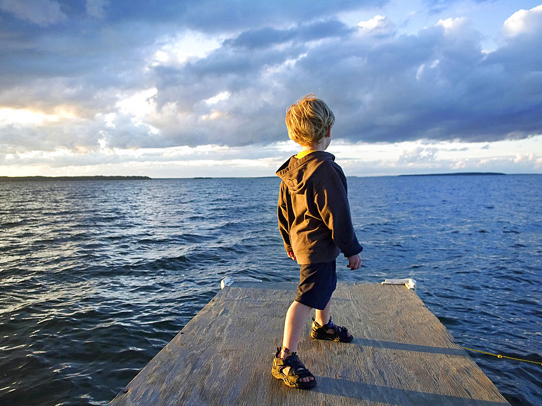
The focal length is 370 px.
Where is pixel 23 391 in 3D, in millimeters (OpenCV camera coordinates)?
(-3096, 2360, 4451)

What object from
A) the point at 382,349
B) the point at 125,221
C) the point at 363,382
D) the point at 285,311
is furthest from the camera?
the point at 125,221

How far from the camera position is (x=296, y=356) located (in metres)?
2.96

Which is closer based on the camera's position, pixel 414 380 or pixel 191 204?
pixel 414 380

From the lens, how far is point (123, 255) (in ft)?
43.1

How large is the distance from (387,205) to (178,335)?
35.8 meters

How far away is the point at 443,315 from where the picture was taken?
7.31 metres

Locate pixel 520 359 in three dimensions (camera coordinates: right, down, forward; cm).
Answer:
(364, 230, 548)

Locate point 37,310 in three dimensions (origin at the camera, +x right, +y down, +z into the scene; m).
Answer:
(-4.82, 2.22, 7.34)

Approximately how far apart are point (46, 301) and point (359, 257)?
25.2 ft

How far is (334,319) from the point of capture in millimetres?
4242

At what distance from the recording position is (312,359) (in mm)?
3291

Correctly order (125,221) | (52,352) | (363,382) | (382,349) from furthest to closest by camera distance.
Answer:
(125,221) > (52,352) > (382,349) > (363,382)

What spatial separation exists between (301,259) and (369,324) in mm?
1495

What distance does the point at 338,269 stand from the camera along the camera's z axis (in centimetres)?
1094

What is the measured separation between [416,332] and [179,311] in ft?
15.9

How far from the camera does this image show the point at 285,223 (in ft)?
11.6

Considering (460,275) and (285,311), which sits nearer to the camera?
(285,311)

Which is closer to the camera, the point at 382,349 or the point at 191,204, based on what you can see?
the point at 382,349

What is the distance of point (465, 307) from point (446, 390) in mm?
5719

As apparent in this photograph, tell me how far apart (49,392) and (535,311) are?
8.71 metres

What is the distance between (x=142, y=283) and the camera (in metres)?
9.36

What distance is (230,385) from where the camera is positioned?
2.85 metres
